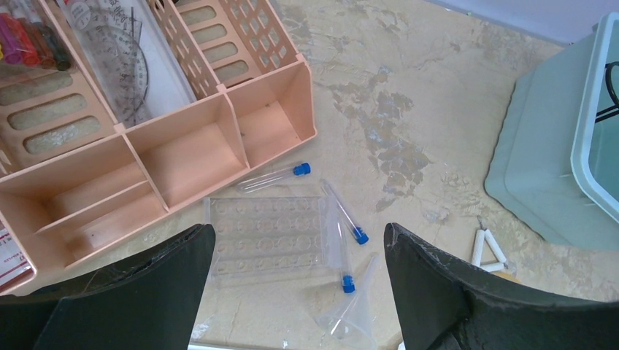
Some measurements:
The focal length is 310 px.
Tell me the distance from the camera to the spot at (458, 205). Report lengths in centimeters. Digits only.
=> 44.2
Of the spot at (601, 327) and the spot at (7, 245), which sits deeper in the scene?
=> spot at (7, 245)
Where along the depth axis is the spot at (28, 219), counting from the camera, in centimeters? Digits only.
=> 21.3
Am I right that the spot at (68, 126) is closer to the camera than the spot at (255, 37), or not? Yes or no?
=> Yes.
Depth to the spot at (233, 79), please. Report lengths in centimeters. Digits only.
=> 34.6
